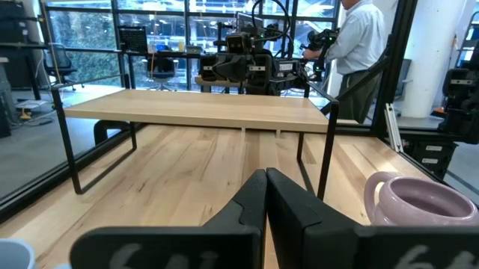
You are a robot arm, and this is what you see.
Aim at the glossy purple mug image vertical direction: down
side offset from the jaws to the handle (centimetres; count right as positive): 17.6
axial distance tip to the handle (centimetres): 19.6
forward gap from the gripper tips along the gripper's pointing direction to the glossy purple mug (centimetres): 14.7
